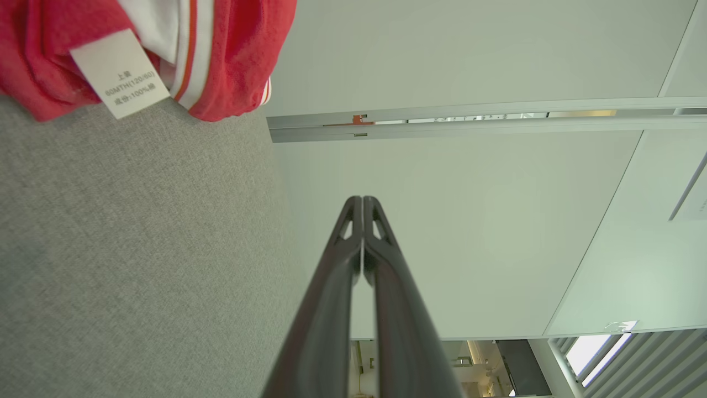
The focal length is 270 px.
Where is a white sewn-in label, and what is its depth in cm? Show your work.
Pixel: (119, 74)
Edges: (93, 89), (147, 57)
Span in pixels = √((147 - 93)² + (89 - 57)²) = 63 px
Physical span ≈ 2.7 cm
Depth = focal length × physical span / span in pixels = 270 × 2.7 / 63 = 11.6 cm
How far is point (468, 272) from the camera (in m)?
0.952
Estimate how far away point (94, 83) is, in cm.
11.1
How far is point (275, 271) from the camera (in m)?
0.376
